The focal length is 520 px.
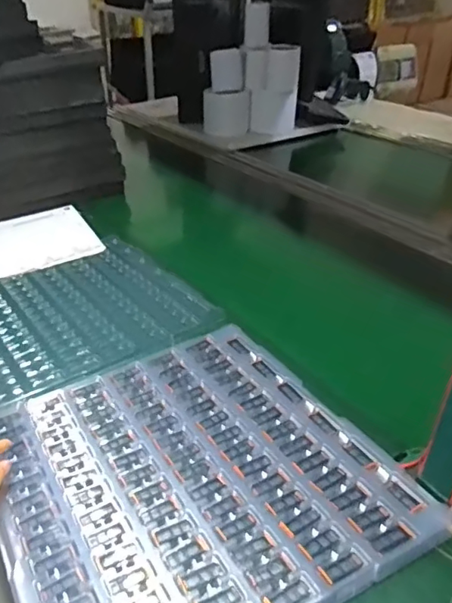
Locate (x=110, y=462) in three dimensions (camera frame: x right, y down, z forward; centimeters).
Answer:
(-12.7, 17.8, 55.3)

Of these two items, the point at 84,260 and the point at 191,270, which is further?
the point at 191,270

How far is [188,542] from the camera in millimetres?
467

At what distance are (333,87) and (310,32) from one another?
49.3 centimetres

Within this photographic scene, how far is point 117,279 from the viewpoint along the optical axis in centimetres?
94.4

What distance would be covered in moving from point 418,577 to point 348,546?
0.064 meters

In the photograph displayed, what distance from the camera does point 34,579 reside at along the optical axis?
0.430m

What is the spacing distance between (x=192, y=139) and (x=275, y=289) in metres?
0.562

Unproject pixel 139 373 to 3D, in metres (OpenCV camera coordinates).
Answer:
(-0.116, 0.098, 0.688)

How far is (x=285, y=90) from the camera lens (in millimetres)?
1684

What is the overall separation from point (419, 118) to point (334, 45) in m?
0.557

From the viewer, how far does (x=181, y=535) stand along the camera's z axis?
0.474 metres

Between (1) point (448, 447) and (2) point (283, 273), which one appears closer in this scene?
(1) point (448, 447)

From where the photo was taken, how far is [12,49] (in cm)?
104.8

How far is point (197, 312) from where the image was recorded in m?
0.839

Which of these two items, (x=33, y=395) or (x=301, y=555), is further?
(x=33, y=395)

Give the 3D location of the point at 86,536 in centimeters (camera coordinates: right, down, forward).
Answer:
(-13.5, 22.8, 47.0)

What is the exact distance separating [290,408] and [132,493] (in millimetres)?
215

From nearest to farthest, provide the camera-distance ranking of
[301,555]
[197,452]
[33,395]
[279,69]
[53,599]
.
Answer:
[53,599]
[301,555]
[197,452]
[33,395]
[279,69]

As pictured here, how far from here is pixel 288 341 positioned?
6.204 feet

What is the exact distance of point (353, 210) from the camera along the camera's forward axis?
1.701 metres

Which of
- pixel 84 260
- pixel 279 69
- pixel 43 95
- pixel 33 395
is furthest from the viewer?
pixel 279 69

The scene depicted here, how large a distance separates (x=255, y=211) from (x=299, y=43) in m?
0.478
